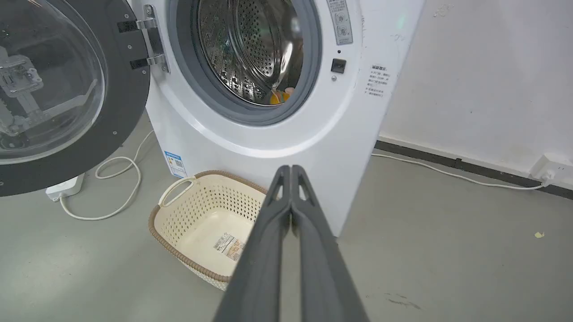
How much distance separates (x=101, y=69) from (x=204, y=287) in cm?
51.4

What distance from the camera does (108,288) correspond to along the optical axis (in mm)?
515

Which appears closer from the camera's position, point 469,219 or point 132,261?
point 132,261

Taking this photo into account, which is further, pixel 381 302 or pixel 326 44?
pixel 381 302

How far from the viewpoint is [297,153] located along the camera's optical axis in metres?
0.493

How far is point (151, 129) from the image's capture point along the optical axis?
1059 mm

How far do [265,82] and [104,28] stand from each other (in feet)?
1.762

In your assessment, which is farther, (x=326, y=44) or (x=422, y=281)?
(x=422, y=281)

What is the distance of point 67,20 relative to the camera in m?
0.305

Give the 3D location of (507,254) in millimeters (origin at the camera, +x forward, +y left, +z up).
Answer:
(621, -671, -286)

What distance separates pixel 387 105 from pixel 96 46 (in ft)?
1.761

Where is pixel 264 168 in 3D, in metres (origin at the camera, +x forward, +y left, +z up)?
(0.564, 0.053, -0.024)

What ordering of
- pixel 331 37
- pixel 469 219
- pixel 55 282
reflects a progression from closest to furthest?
1. pixel 331 37
2. pixel 55 282
3. pixel 469 219

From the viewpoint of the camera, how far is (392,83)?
33.5 centimetres

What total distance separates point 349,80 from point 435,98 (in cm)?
61.7

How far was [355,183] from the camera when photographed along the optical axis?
1.566 ft

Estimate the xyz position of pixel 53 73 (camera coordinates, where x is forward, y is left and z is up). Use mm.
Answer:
(322, 363, 136)

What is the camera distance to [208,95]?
0.526 meters

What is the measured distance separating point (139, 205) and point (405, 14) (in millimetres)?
842

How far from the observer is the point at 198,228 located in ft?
2.123

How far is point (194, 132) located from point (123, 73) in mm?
202

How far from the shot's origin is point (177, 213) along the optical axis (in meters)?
0.585

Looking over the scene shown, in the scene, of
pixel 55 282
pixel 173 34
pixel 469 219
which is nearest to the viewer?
pixel 173 34
